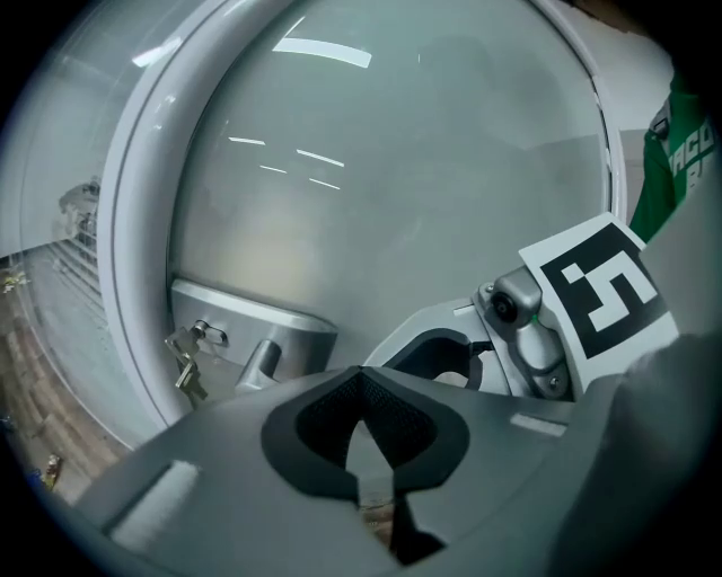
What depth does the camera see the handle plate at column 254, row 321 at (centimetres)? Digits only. 12.9
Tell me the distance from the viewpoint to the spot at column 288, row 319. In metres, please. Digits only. 0.137
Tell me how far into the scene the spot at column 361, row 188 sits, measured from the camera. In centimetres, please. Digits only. 12.7
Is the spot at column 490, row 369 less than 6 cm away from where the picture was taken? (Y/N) N
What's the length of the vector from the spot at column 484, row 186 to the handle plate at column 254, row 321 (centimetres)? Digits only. 25.8
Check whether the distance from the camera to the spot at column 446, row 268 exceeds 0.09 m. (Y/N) Y
